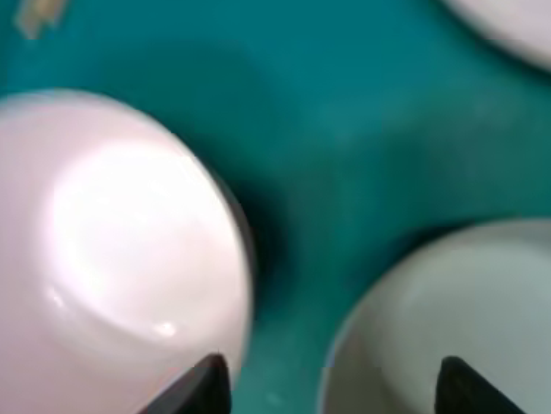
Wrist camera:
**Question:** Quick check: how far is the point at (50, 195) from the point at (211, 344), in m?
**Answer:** Around 0.085 meters, point to point.

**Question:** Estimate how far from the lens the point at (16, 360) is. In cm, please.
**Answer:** Roughly 18.5 centimeters from the viewpoint.

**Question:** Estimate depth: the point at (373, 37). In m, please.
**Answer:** Roughly 0.177 meters from the viewpoint.

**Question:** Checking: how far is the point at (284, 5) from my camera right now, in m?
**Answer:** I'd estimate 0.184 meters.

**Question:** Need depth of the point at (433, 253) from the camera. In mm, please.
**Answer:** Looks like 161 millimeters.

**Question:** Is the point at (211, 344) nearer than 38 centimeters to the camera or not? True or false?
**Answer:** True

